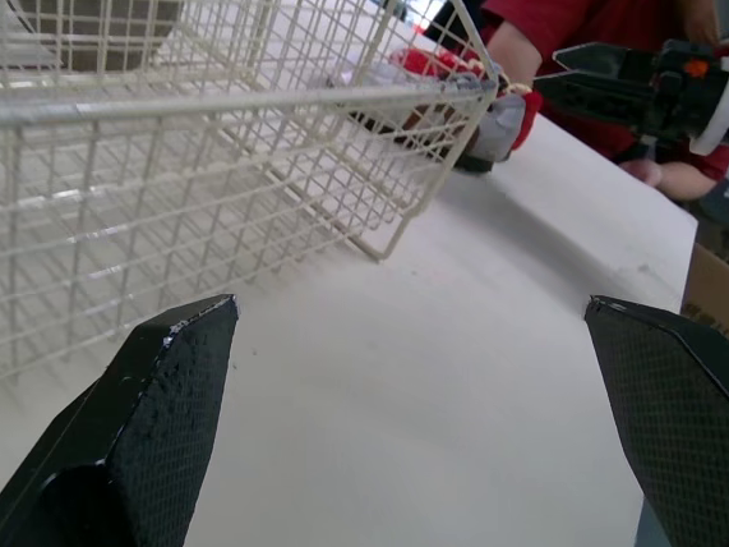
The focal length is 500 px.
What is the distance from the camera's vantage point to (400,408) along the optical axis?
20.1cm

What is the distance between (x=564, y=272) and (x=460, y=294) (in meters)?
0.117

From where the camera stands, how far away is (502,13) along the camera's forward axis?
78.8cm

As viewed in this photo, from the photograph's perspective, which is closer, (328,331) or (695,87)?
(328,331)

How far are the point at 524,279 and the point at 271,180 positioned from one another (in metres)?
0.170

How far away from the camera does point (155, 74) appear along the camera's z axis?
27.9cm

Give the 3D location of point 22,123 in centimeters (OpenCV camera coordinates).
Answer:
(-5.9, -2.6, 8.6)

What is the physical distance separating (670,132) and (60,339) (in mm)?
349

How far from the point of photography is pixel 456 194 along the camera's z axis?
372 mm

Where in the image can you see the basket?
(211,134)

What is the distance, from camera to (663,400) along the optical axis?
0.075 m

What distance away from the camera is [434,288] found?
27.4 cm

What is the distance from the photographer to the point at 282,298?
8.57 inches

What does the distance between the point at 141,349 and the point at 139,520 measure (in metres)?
0.022

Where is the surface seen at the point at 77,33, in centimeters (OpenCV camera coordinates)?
(-13.6, -11.3, 23.6)

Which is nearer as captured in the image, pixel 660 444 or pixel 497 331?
pixel 660 444

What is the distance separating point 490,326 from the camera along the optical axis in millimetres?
270

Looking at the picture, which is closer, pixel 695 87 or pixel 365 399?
pixel 365 399
